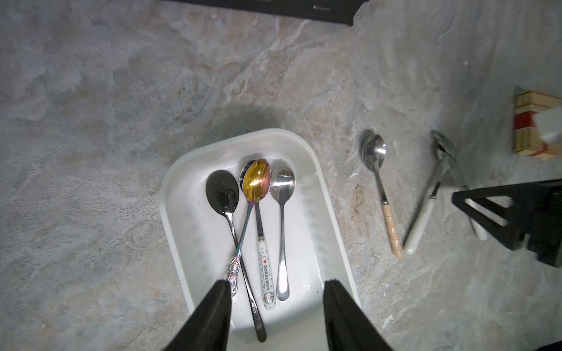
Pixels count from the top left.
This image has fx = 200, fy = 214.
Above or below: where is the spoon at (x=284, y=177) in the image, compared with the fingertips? In the image, the spoon at (x=284, y=177) is above the fingertips.
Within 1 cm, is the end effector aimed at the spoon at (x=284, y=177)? Nope.
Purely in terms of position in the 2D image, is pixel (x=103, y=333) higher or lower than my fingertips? In the 2D image, pixel (x=103, y=333) appears lower than the fingertips.
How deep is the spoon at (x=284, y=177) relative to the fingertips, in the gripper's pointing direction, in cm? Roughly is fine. About 16 cm along the axis.
